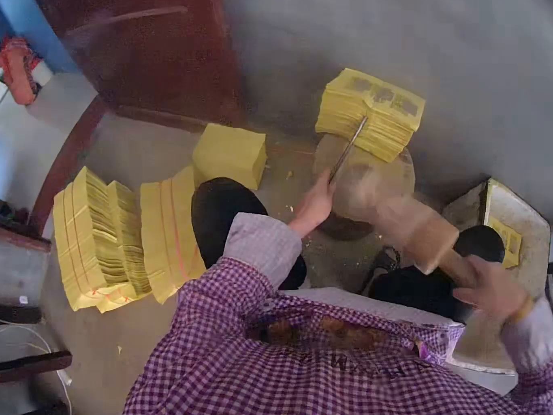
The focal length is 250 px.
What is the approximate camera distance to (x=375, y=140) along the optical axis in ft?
1.767

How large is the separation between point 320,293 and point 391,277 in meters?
0.360

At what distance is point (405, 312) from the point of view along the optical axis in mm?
377

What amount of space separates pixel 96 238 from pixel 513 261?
1.451 m

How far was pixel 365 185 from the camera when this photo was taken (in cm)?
38.1

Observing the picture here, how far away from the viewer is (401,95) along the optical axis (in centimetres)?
48.1

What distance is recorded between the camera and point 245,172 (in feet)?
2.482

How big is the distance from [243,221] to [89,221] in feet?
1.935

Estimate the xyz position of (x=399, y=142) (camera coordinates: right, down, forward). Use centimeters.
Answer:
(27.3, -15.1, 50.4)

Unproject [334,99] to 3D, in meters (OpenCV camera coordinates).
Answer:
(0.118, -0.230, 0.487)

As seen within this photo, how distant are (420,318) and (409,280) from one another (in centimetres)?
29.4

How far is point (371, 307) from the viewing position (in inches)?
15.39

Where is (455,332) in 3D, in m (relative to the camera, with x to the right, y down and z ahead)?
(0.349, 0.250, 0.355)

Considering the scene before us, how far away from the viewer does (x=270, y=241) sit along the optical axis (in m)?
0.385

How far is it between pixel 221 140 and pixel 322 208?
47.3 cm

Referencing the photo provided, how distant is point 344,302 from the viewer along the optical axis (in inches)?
15.83

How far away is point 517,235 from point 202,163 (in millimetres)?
1181

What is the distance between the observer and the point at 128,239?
809mm
